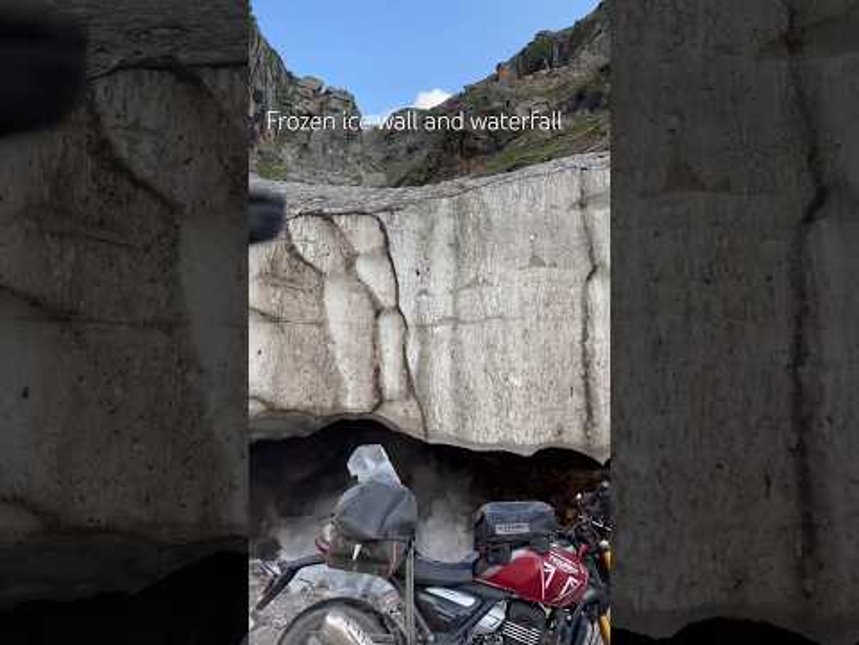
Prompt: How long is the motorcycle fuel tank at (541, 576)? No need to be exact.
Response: 0.5 meters

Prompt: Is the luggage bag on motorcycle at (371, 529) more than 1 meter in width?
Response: nope

